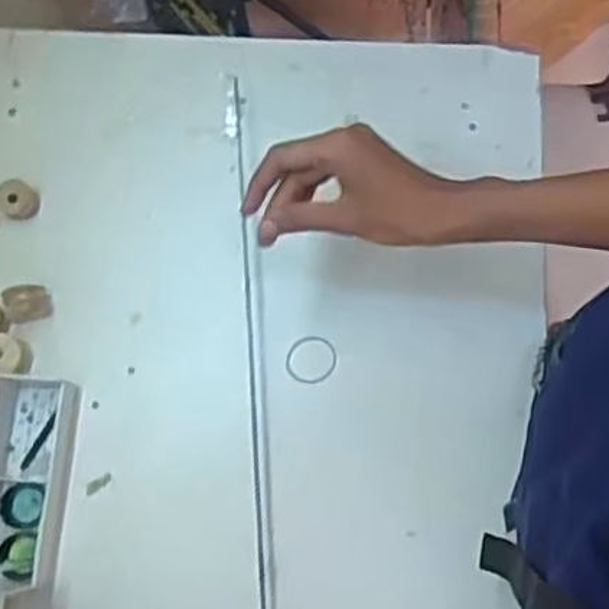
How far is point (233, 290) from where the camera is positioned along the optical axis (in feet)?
2.340

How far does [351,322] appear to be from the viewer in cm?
69.7

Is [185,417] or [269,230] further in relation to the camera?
[185,417]

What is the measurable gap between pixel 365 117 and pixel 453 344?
0.198m

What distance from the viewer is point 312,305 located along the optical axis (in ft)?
2.282

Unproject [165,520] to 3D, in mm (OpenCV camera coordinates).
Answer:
(-102, 159, 697)

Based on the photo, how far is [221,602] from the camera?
2.280 feet

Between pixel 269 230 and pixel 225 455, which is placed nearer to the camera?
pixel 269 230

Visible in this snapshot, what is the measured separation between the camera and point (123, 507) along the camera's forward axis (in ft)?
2.266

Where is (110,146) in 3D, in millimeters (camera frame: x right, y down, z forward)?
(-159, -131, 742)

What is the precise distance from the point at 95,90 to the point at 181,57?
2.97 inches

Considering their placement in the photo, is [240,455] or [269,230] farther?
[240,455]

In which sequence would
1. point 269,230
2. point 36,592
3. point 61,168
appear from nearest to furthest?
point 269,230, point 36,592, point 61,168

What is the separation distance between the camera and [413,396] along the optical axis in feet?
2.261

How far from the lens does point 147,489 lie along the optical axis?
2.285 ft

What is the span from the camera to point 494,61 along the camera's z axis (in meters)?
0.723

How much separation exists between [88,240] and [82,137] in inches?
3.53

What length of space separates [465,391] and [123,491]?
0.873 feet

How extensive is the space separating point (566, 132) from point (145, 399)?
1.012m

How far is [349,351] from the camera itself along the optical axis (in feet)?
2.273

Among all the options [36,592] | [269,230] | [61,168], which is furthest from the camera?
[61,168]

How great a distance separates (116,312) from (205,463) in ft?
0.443

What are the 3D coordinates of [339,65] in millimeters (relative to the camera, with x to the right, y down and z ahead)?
(29, -199, 727)
